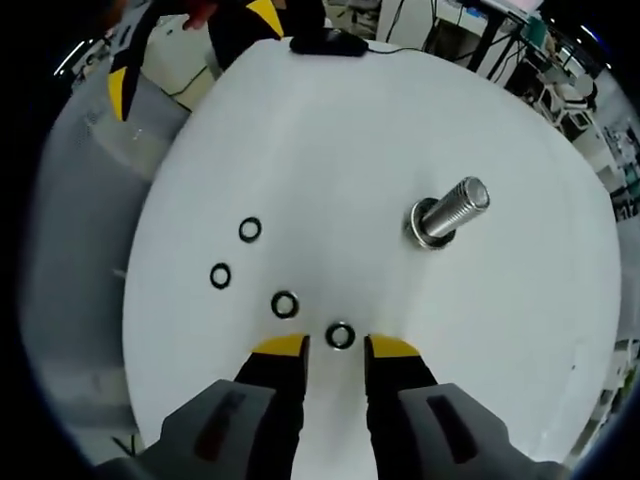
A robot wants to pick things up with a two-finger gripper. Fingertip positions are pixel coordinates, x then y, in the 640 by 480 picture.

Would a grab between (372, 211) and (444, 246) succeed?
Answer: No

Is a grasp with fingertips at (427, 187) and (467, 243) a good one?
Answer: Yes

